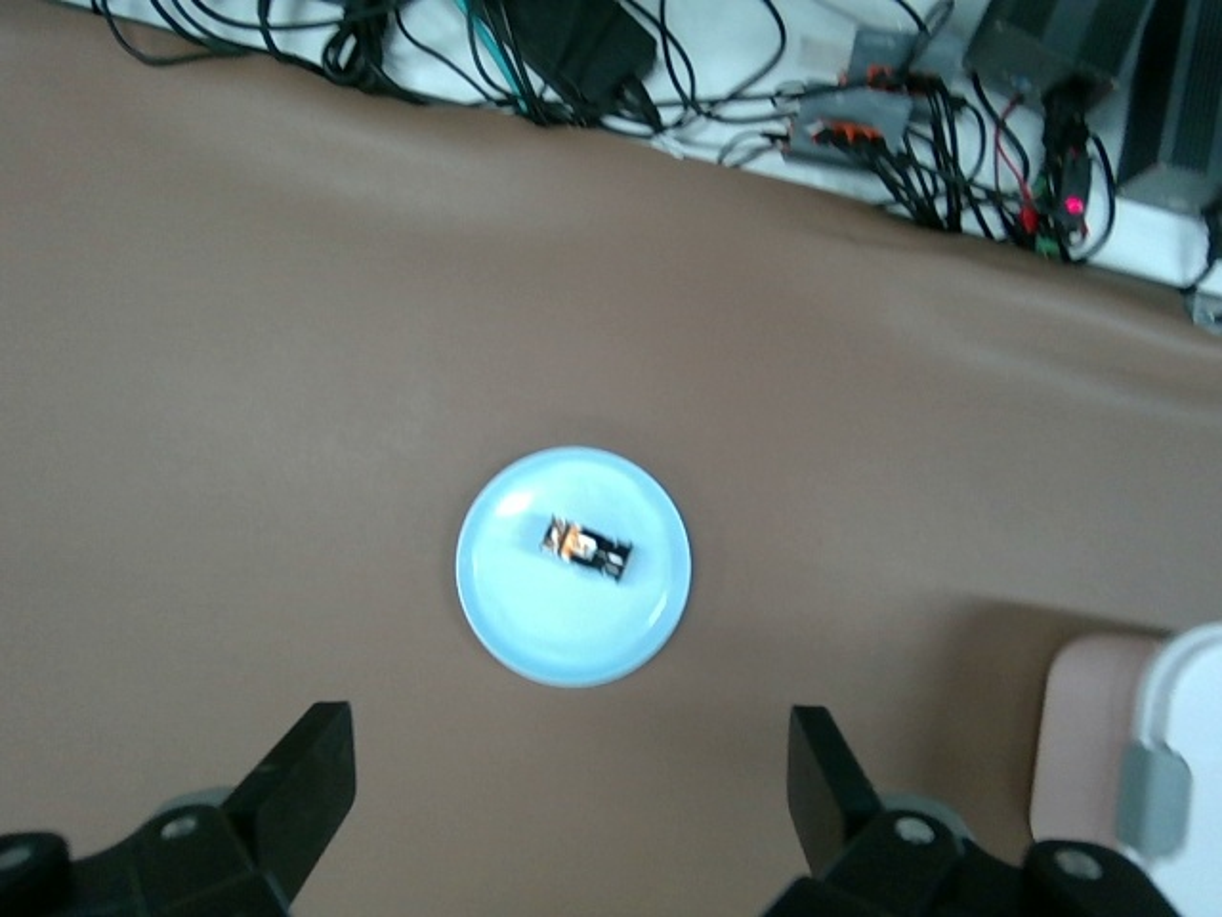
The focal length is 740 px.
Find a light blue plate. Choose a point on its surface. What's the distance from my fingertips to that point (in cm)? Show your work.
Where the fingertips would meet: pixel (570, 746), depth ≈ 16.4 cm
Light blue plate: pixel (566, 625), depth ≈ 59.3 cm
Ahead = object depth - fingertip depth = 59.3 - 16.4 = 42.9 cm
Right of the fingertips ≈ -3.0 cm
Down from the fingertips ≈ 6.5 cm
Total distance = √(ahead² + right² + down²) = √(42.9² + (-3.0)² + 6.5²) = 43.5 cm
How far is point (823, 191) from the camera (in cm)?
64.6
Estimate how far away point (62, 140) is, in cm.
60.7
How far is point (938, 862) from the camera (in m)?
0.099
